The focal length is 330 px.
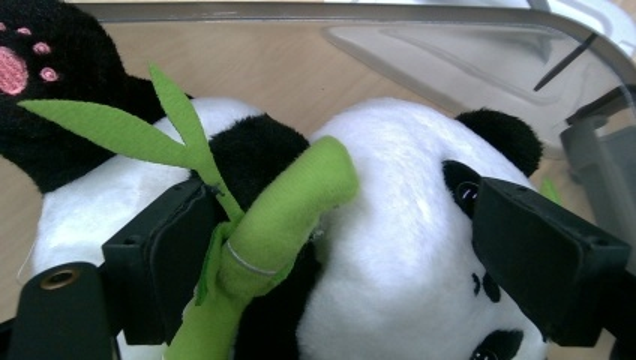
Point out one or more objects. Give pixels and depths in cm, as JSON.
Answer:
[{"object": "green felt bamboo stalk", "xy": [281, 218], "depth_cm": 8.1}]

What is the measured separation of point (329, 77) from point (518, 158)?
0.162m

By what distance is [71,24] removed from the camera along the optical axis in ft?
0.303

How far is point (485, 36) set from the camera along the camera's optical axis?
280 mm

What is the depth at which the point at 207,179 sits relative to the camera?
0.088m

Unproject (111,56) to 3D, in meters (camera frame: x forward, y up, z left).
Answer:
(0.101, 0.039, 0.065)

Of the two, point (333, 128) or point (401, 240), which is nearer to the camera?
point (401, 240)

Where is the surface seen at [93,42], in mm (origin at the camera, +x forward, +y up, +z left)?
(96, 41, 67)

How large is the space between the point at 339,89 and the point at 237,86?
0.080m

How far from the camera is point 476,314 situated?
0.303 ft

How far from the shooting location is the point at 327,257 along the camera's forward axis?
9.5cm

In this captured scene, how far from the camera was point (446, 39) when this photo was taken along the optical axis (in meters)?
0.277

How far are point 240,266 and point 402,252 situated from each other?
44 millimetres

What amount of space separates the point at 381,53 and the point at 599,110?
0.593 ft

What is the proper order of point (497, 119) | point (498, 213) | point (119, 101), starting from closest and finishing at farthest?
point (498, 213), point (119, 101), point (497, 119)

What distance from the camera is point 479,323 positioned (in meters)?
0.091

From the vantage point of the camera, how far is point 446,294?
0.091 meters

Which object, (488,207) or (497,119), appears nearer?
(488,207)
